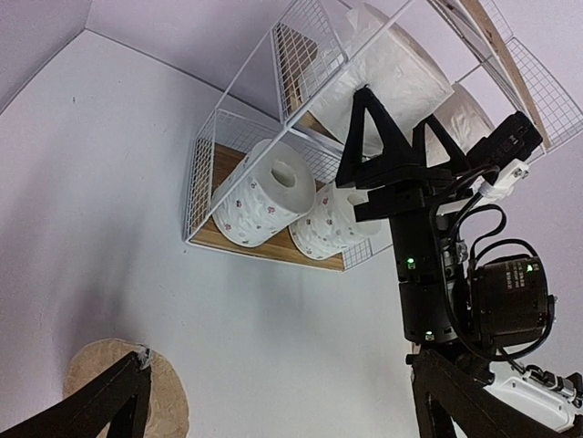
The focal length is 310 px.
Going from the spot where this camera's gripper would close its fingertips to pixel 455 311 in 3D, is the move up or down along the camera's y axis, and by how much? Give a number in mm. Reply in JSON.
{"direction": "down", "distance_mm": 24}

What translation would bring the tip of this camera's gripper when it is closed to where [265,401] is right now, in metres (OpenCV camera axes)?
(-0.023, 0.197, 0.270)

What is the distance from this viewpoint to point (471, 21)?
17.1 centimetres

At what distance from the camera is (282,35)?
32.4cm

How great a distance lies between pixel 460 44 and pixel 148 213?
67.2cm

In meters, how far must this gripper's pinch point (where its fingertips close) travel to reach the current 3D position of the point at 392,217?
0.17

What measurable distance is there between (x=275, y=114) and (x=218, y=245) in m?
0.39

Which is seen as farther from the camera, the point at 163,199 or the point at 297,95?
the point at 163,199

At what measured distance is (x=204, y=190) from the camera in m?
0.41

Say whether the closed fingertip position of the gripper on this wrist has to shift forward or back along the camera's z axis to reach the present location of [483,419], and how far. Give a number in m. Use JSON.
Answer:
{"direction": "back", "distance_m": 0.041}

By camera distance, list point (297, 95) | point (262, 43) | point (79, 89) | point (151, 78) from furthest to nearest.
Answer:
point (262, 43) → point (151, 78) → point (79, 89) → point (297, 95)

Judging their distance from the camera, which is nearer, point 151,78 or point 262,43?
point 151,78

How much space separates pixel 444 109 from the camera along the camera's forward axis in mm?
315

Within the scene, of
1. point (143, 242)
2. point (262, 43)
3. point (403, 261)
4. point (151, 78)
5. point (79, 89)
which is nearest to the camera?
point (403, 261)

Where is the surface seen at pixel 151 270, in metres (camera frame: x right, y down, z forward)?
(-0.166, 0.071, 0.364)

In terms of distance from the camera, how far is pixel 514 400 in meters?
0.22

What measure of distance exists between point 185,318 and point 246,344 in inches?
3.56

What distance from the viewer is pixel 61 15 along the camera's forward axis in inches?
14.36

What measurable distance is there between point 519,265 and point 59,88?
62.2 centimetres

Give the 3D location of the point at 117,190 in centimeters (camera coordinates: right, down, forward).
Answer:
(-22.6, -3.2, 38.1)

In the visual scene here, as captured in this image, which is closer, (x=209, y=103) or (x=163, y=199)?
(x=163, y=199)

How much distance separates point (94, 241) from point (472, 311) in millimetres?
401

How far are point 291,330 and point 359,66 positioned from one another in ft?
1.21

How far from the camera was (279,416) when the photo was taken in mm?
361

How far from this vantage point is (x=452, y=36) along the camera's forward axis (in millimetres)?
502

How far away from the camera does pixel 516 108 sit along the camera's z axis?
1.067ft

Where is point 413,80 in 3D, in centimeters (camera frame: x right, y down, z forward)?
(10.6, -10.8, 22.1)
